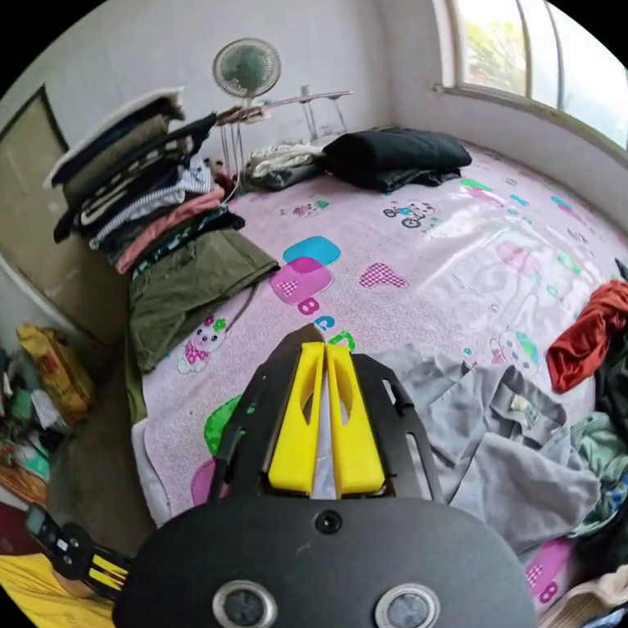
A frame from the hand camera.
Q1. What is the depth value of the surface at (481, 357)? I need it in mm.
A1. 297

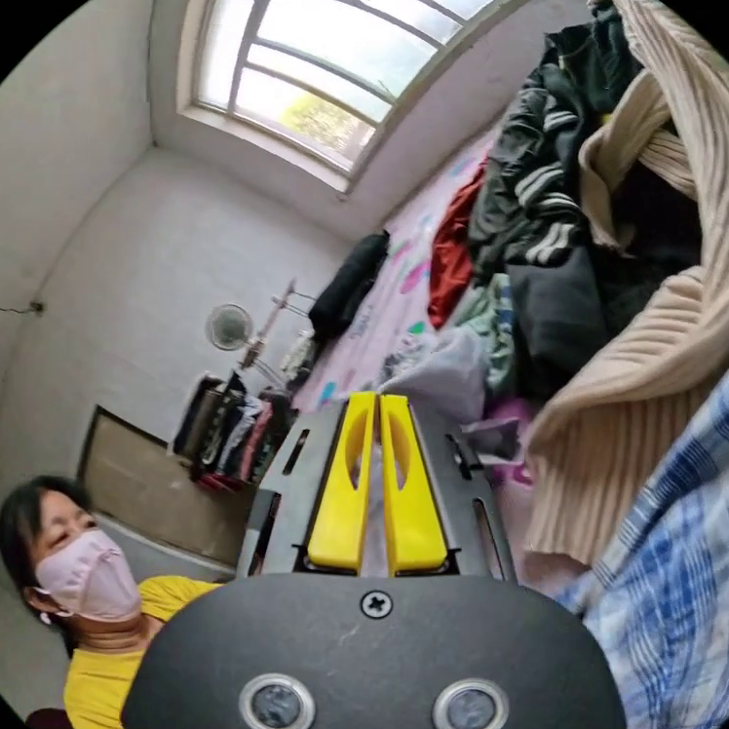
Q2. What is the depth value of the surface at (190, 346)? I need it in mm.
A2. 1882

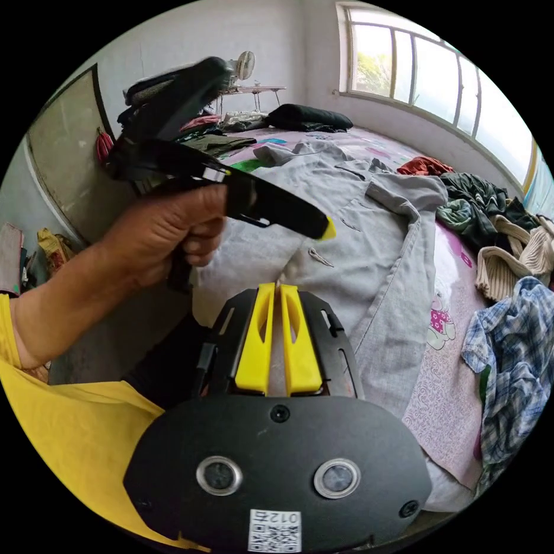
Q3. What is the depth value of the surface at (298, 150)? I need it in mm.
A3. 372

